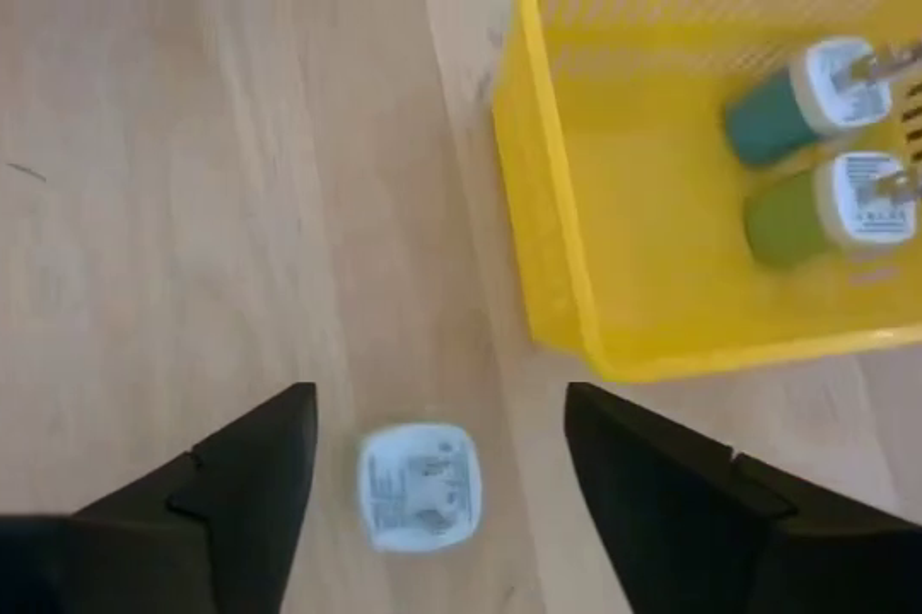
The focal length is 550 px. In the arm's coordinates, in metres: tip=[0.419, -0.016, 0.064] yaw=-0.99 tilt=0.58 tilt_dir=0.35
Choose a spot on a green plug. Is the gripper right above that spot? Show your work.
Green plug: pixel (419, 486)
Where the gripper would land: (395, 410)
Offset right in the image ≈ 0.004 m
Offset up in the image ≈ -0.021 m
Image right, in the arm's axes = (cos(yaw), sin(yaw)) = (cos(-0.99), sin(-0.99)) = (0.549, -0.836)
Image up, in the arm's axes = (-sin(yaw), cos(yaw)) = (0.836, 0.549)
Move = offset right × image right + offset up × image up = 0.004 × (0.549, -0.836) + (-0.021) × (0.836, 0.549) = (-0.015, -0.015) m
Target = tip + move = (0.419, -0.016) + (-0.015, -0.015) = (0.404, -0.031) m
Distance to move = √((-0.015)² + (-0.015)²) = 0.021 m
Lined up (within 0.02 m)? 0.021 ≥ 0.02, so no
